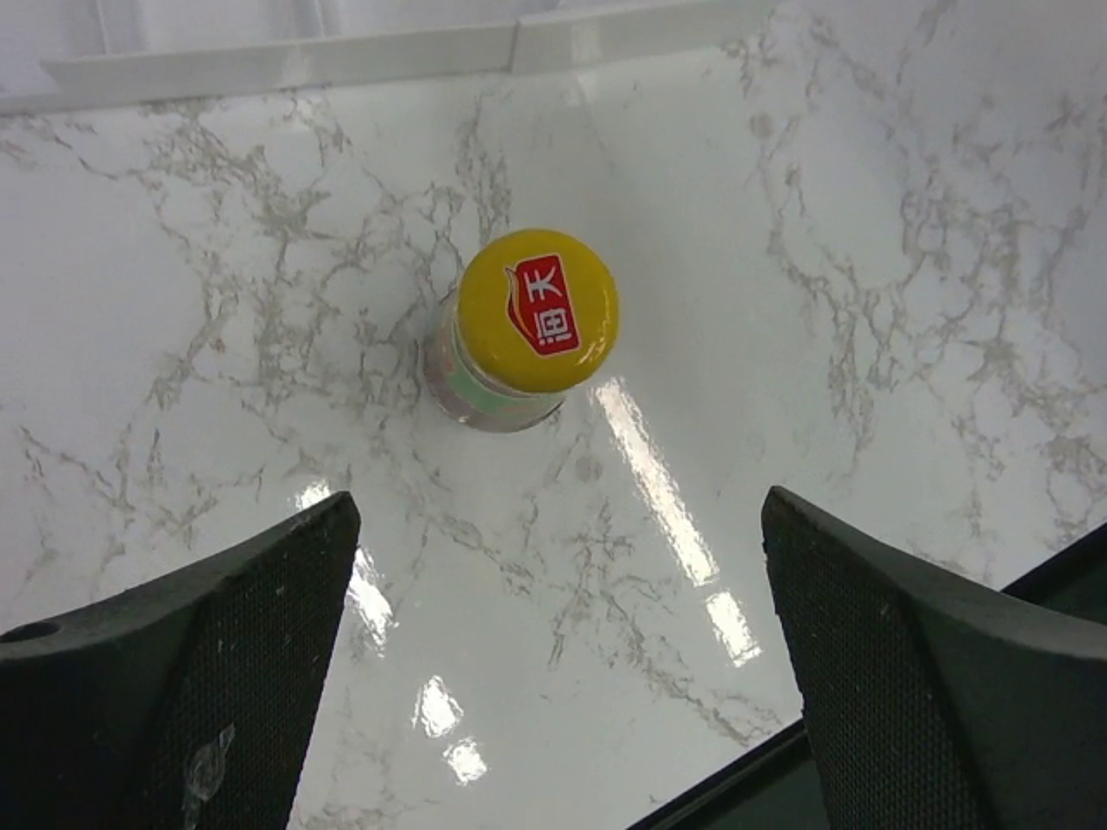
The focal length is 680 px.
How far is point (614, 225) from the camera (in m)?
0.329
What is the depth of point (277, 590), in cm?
10.9
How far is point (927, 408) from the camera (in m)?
0.359
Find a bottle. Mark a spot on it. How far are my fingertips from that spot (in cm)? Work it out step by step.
Where the fingertips would meet: pixel (555, 502), depth ≈ 14.9 cm
Bottle: pixel (524, 329), depth ≈ 13.2 cm
Forward = object depth − fingertip depth = 13.2 − 14.9 = -1.7 cm
Right of the fingertips ≈ -0.6 cm
Down from the fingertips ≈ -3.6 cm
Total distance = √(forward² + right² + down²) = √((-1.7)² + (-0.6)² + (-3.6)²) = 4.0 cm
